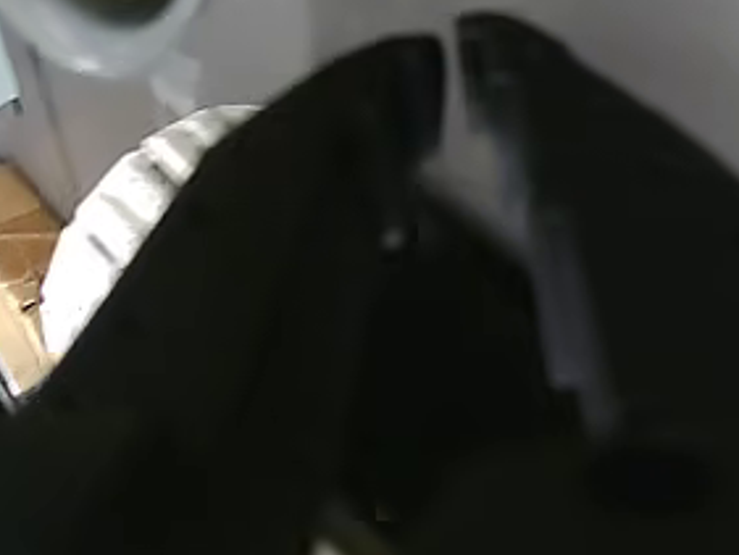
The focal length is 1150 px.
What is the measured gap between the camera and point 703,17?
223 mm

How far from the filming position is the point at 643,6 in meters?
0.234

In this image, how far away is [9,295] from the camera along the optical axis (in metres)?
0.709

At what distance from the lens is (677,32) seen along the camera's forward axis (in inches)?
9.09
